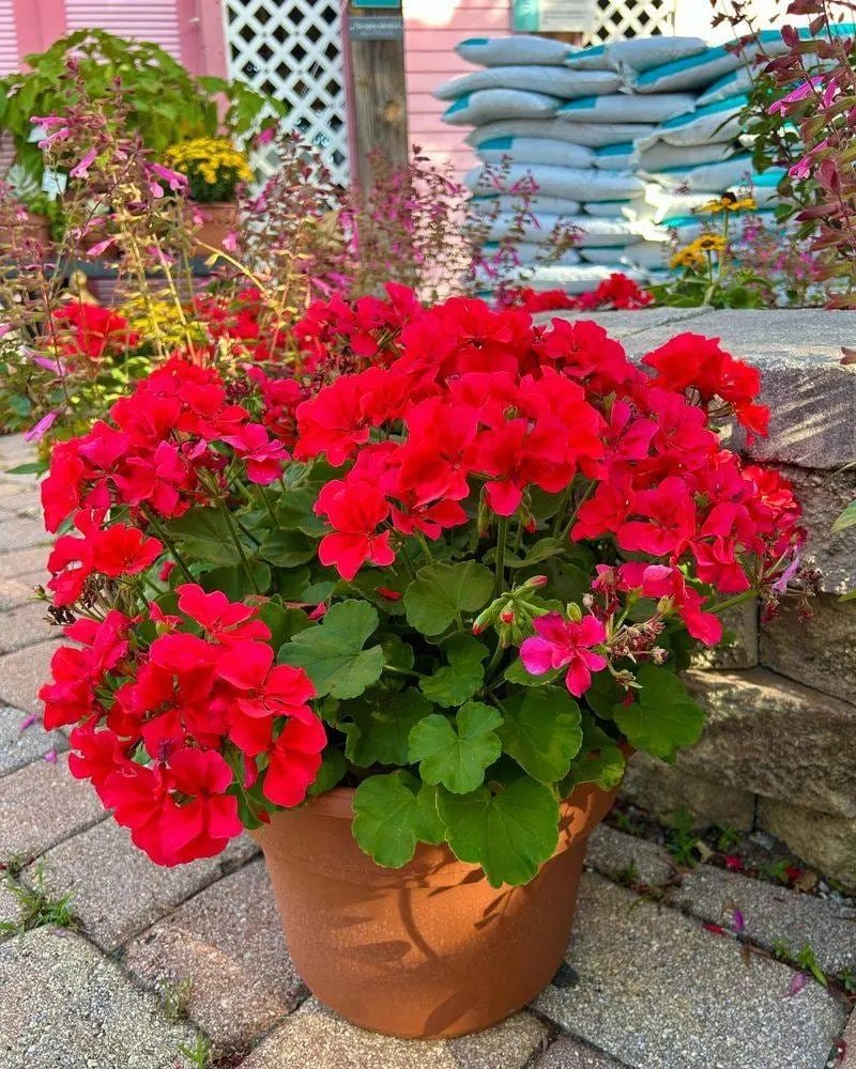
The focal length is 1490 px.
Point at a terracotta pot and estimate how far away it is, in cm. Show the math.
Pixel: (419, 922)
Endpoints: (281, 912), (567, 934)
Size in pixels = √((567 − 281)² + (934 − 912)²) = 287 px
True size ≈ 24.0 cm
Depth = focal length × true size / size in pixels = 1490 × 24.0 / 287 = 124.6 cm
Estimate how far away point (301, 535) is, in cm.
129.0
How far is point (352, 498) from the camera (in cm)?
107.2
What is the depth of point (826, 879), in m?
1.454
